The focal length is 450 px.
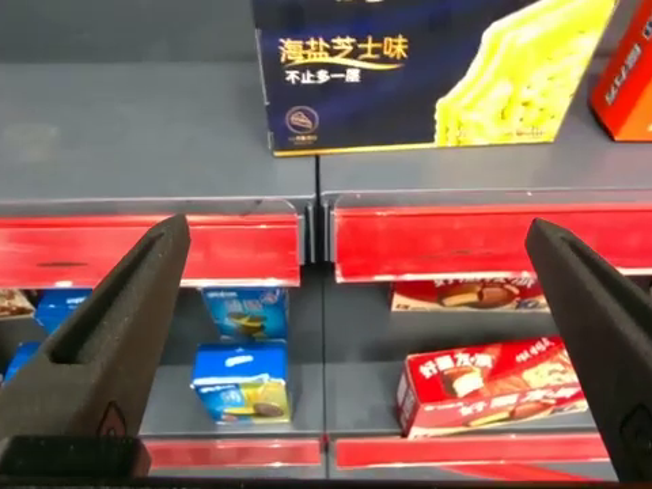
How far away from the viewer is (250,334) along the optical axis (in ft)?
1.896

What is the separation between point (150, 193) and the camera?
0.235 metres

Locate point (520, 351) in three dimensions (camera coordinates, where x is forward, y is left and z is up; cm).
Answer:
(48.2, -21.3, -11.7)

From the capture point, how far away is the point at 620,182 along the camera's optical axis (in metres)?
0.233

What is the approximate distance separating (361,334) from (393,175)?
0.398 meters

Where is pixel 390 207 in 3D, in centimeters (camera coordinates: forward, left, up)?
(22.6, -3.3, 1.9)

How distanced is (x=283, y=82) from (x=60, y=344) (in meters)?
0.169

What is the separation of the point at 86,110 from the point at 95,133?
0.026 meters

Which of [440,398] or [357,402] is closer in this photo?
[440,398]

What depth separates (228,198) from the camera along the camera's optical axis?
0.232 meters

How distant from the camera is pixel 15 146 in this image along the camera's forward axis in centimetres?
25.9

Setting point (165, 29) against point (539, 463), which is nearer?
point (165, 29)

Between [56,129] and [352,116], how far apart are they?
0.180m

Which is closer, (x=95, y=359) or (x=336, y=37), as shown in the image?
(x=95, y=359)

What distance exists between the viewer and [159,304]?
101mm

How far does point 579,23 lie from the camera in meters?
0.200

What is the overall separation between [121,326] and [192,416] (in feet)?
1.705

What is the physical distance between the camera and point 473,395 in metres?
0.459

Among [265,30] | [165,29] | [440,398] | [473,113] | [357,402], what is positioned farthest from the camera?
[357,402]

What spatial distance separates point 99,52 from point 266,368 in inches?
12.51

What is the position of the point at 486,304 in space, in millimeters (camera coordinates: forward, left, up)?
(580, -211, -79)

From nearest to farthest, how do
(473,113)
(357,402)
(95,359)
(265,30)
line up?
(95,359) → (265,30) → (473,113) → (357,402)

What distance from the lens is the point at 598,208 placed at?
0.735 feet
